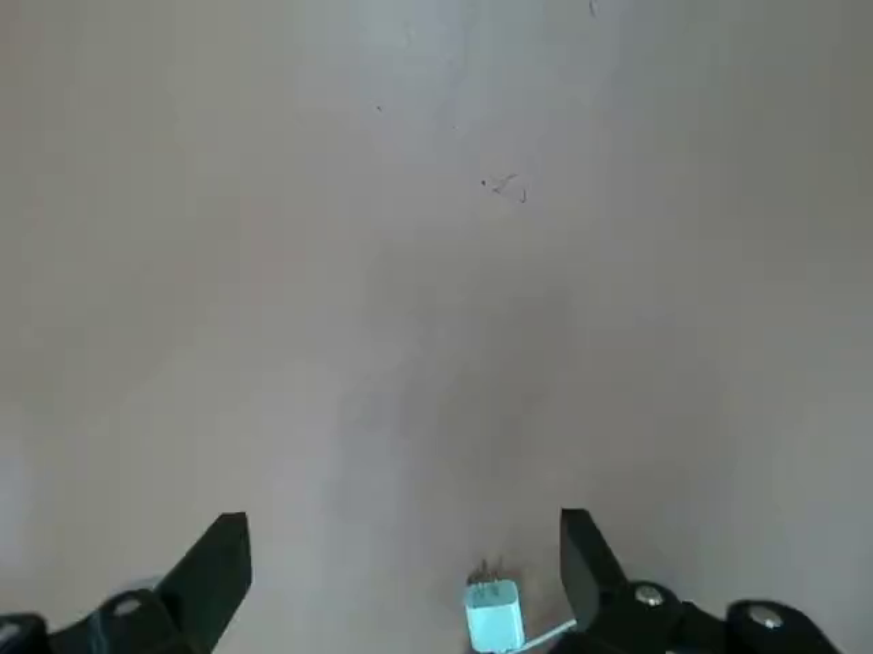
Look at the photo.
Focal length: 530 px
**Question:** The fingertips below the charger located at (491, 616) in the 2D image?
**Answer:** No

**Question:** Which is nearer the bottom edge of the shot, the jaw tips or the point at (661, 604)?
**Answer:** The point at (661, 604)

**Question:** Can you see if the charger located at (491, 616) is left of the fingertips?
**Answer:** No

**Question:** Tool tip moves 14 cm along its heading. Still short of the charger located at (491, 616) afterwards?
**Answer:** Yes

